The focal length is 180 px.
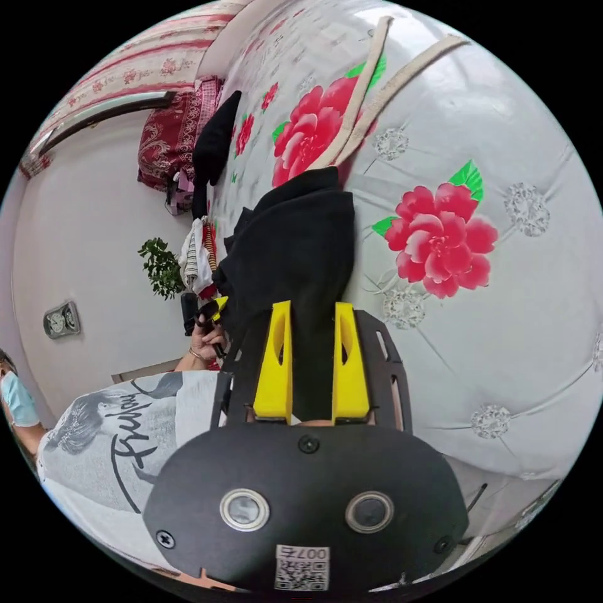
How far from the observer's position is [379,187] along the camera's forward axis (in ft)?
0.392

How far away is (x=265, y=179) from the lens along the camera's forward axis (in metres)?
0.274

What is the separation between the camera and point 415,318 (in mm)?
117

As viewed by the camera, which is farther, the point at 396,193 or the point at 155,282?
the point at 155,282

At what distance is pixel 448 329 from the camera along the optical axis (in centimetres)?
9.7

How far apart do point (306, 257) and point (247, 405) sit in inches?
4.89

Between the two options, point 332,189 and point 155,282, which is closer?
point 332,189

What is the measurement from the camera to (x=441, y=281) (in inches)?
3.84

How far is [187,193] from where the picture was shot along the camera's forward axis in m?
0.944

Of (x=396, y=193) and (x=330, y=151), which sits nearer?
(x=396, y=193)

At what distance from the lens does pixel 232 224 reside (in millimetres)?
481

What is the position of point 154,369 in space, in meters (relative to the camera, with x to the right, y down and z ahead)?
(-1.453, 0.621, 1.355)

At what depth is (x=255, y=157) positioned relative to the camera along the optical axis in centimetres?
29.9

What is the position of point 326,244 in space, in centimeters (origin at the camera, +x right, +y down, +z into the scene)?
(2.3, -5.3, 14.4)

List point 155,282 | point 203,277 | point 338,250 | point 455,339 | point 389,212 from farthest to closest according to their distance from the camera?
point 155,282, point 203,277, point 338,250, point 389,212, point 455,339

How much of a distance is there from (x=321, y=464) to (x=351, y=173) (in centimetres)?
20.3

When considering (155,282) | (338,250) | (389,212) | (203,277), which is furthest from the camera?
(155,282)

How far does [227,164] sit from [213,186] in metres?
0.267

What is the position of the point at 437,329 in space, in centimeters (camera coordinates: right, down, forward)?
(9.8, 1.6, 10.3)

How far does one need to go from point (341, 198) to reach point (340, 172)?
0.044m

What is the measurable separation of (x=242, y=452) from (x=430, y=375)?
0.448 feet

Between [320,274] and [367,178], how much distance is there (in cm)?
9.8

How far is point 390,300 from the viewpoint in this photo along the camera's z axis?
0.435 ft
